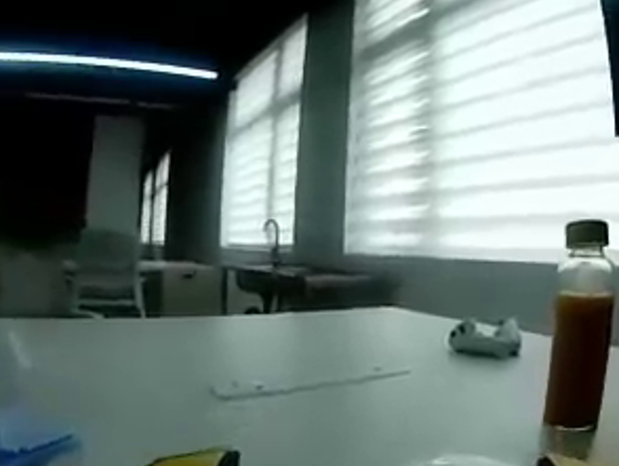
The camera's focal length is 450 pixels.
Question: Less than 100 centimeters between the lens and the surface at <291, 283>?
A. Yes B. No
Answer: B.

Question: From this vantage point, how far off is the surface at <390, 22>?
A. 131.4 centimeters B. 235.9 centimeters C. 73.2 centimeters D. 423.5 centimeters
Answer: B.

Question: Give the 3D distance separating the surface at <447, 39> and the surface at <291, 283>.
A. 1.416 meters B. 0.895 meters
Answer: A.

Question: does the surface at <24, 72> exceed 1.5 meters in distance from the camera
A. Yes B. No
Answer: A.

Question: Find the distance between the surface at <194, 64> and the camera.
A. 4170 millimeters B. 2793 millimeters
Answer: A.

